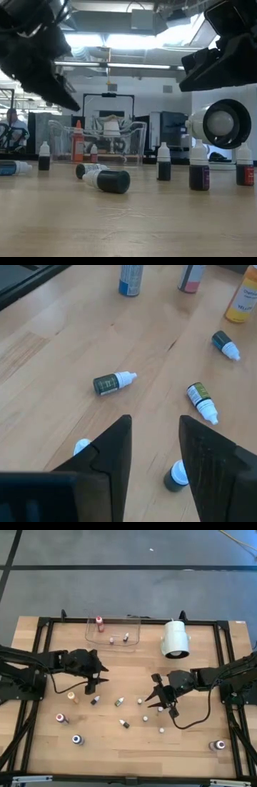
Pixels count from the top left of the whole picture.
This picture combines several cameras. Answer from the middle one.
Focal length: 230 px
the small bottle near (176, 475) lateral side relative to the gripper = right
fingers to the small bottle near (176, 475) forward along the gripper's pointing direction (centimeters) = 5
